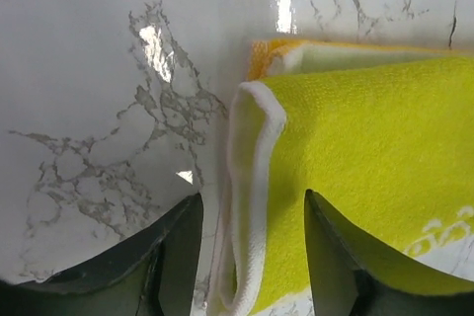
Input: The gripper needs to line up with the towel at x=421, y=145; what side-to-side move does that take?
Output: 81 millimeters to the right.
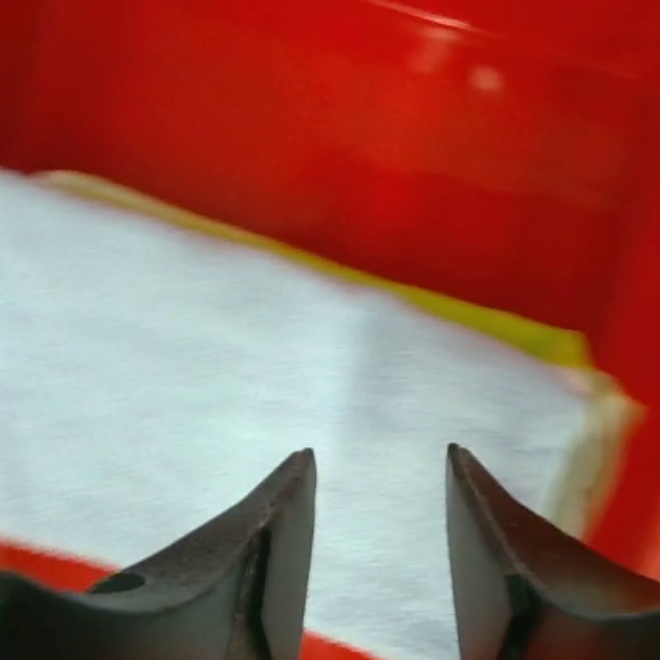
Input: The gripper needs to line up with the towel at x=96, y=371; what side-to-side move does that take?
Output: 96 millimeters to the left.
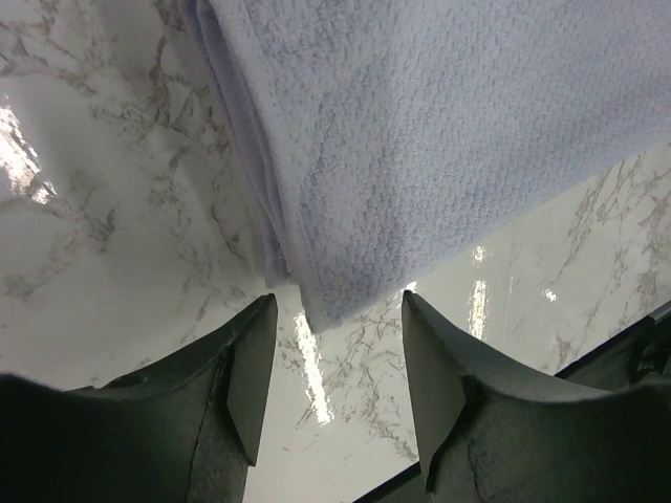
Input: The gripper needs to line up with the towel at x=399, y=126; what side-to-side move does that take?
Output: 22 millimeters to the right.
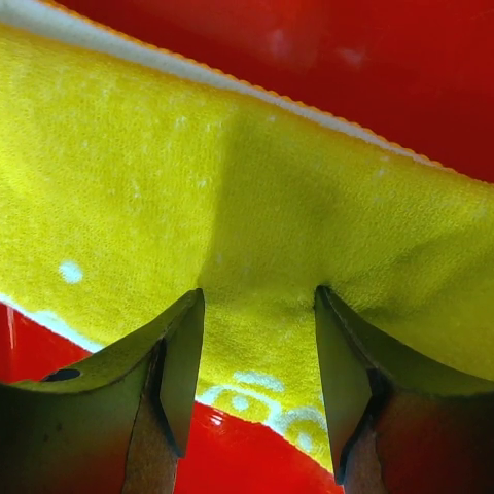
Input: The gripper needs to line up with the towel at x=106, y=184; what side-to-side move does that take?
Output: 47 millimeters to the left.
